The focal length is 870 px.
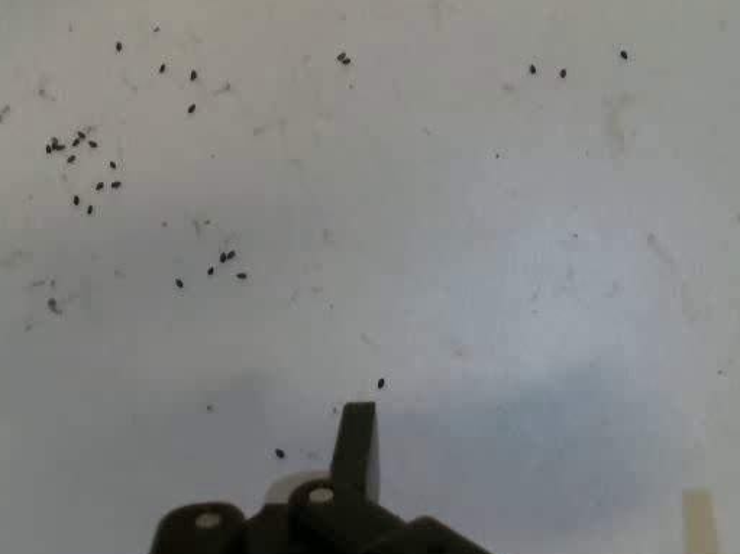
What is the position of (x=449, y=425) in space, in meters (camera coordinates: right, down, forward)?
(0.023, 0.044, 0.254)

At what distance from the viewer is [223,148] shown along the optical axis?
28.8 cm

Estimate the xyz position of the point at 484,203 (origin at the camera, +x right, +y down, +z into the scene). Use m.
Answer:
(0.036, -0.023, 0.272)

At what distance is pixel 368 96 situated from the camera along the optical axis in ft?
0.94

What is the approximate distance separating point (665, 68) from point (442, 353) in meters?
0.12

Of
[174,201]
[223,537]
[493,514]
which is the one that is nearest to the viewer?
[223,537]

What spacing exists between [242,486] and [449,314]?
0.08 m

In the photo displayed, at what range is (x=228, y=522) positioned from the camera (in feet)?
0.40

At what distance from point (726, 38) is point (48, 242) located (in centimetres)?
22.6

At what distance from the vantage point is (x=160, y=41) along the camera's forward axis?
302 millimetres

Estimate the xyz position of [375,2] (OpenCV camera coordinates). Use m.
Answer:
(0.002, -0.093, 0.297)

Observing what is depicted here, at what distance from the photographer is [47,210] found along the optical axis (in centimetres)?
28.9

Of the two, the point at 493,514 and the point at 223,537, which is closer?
the point at 223,537

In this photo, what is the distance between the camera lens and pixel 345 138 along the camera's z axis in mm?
284

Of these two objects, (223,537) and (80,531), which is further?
(80,531)

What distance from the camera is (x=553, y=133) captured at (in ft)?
0.91

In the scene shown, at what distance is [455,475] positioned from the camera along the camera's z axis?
0.820ft

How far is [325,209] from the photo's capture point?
0.28 metres

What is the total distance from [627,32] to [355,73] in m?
0.09

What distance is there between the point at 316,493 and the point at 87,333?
0.17 metres

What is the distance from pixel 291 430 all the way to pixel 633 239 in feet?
0.39

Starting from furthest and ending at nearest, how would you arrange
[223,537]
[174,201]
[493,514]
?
[174,201] → [493,514] → [223,537]
